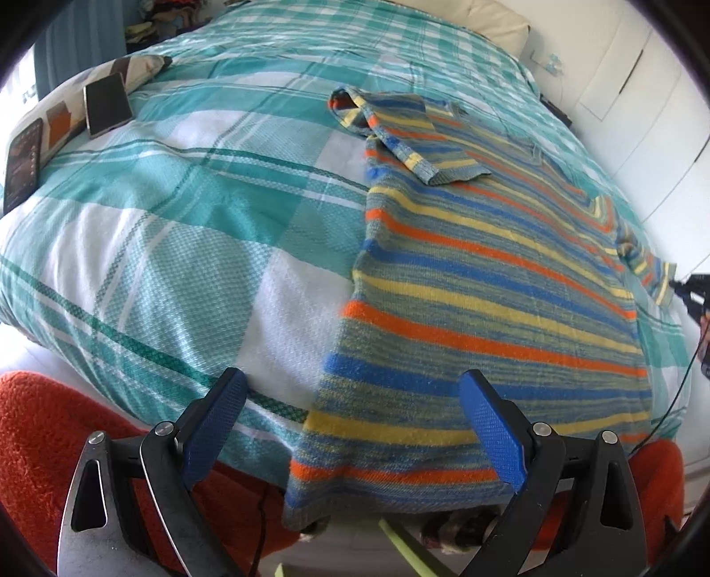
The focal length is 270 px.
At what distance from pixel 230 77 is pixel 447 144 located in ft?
1.100

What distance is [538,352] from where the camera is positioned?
0.167 metres

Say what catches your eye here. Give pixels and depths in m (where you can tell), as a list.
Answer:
- orange fuzzy cloth [40,448]
- small striped knit sweater [479,275]: 0.188 m

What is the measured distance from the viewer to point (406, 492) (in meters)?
0.118

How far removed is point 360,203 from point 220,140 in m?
0.143

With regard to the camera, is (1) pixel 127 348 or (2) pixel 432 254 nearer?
(1) pixel 127 348

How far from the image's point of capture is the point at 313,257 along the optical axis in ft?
0.531

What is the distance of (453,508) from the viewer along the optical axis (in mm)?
121

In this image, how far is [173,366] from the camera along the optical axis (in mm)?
116

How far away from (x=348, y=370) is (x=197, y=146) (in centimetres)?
22.6

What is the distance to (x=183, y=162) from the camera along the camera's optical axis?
0.177 metres

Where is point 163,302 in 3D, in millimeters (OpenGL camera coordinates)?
(-104, -4, -128)

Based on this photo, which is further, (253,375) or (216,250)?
(216,250)

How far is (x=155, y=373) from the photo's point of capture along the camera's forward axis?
11.3cm

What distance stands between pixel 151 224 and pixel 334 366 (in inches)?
6.06

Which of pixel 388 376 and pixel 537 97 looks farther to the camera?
pixel 537 97

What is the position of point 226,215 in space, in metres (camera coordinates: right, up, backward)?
(-0.082, 0.053, -0.163)

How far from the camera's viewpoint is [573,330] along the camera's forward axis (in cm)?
18.8
